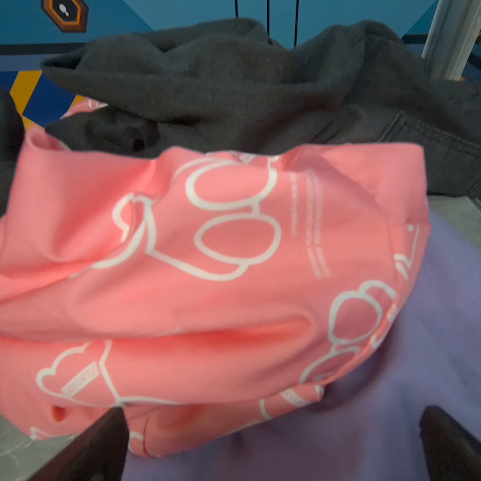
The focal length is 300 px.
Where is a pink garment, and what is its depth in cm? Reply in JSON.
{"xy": [185, 285], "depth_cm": 8.6}
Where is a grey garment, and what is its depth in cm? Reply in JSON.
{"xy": [206, 86], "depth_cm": 15.0}
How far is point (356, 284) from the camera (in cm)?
9.0
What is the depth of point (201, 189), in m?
0.08
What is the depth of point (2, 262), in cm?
9.6
